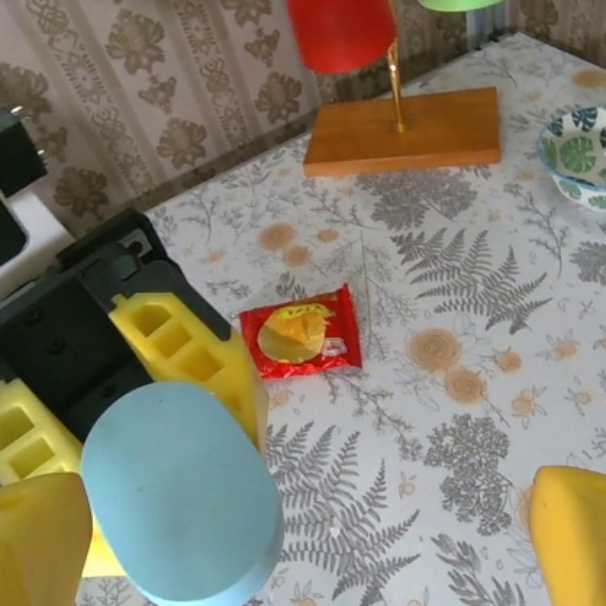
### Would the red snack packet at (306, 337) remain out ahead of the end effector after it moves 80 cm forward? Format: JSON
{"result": false}

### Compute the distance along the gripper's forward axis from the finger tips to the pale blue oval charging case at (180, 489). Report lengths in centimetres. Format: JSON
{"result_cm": 3.1}

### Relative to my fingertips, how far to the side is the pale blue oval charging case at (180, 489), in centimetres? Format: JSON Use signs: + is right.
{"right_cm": -3.0}

